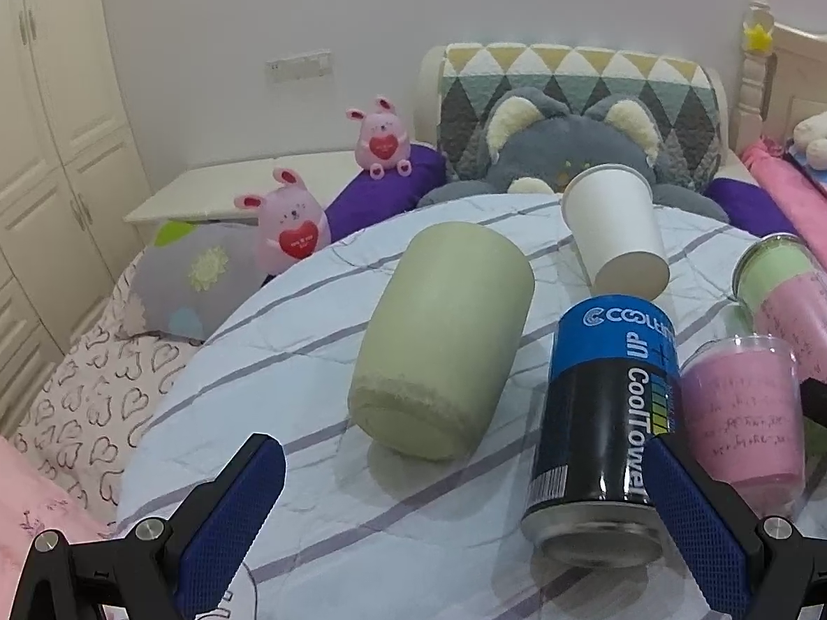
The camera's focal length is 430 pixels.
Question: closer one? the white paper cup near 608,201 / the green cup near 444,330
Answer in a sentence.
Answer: Depth-wise, of the white paper cup near 608,201 and the green cup near 444,330, the nearer is the green cup.

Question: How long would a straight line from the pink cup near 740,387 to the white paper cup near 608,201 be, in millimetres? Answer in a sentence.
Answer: A string stretched from the pink cup near 740,387 to the white paper cup near 608,201 would measure 161 mm.

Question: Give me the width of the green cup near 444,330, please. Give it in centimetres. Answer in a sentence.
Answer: The breadth of the green cup near 444,330 is about 6.8 cm.

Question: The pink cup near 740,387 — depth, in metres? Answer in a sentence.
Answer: From the viewpoint of this photo, the pink cup near 740,387 is 0.151 m away.

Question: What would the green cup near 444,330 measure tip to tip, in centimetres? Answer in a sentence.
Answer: Measured end to end, the green cup near 444,330 is approximately 11.8 cm.

